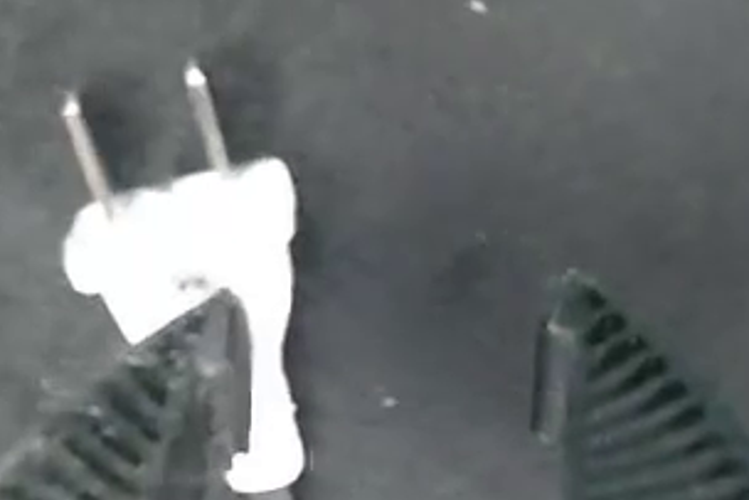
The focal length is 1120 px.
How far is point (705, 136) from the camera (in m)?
0.121
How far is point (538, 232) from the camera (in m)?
0.124
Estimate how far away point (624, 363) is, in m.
0.113
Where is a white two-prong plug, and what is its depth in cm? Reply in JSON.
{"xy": [149, 250], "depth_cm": 12.1}
